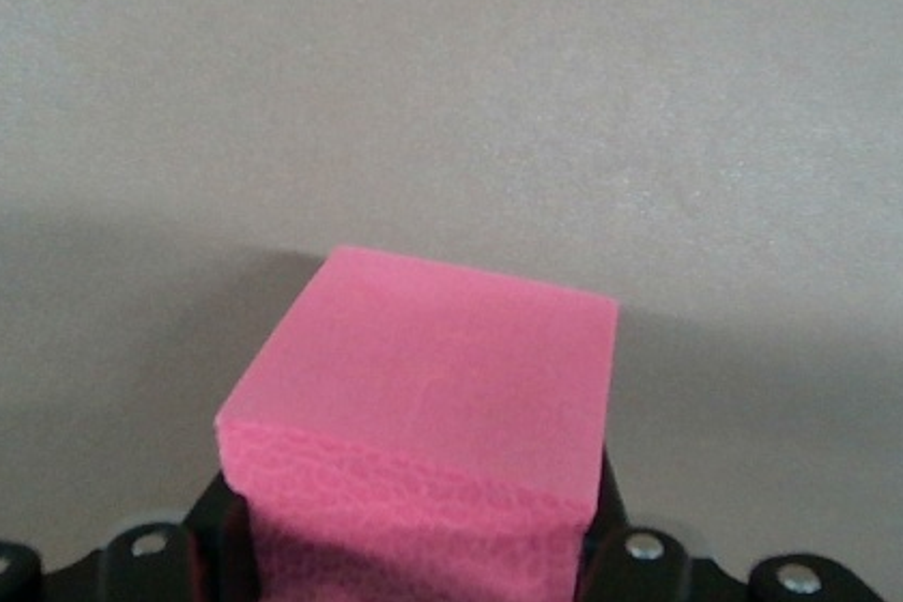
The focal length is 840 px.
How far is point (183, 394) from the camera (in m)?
0.205
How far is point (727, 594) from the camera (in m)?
0.113
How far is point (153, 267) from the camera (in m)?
0.204
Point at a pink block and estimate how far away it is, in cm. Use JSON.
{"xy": [409, 431], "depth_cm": 12.6}
